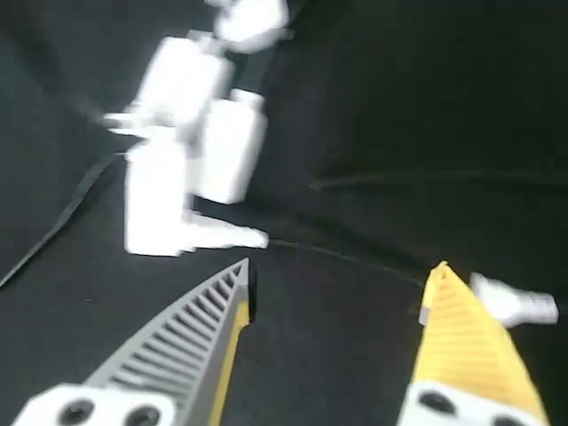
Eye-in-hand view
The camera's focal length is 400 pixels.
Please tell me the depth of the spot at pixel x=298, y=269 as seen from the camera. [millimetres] 218 millimeters.
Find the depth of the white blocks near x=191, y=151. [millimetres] 198 millimeters.
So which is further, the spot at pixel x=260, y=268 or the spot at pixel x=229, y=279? The spot at pixel x=260, y=268.
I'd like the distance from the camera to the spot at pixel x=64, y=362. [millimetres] 240 millimeters.
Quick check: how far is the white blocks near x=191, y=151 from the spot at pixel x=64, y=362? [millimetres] 151 millimeters.
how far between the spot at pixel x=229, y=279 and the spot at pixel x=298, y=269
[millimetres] 101 millimeters.
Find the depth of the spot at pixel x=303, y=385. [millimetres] 223 millimeters.
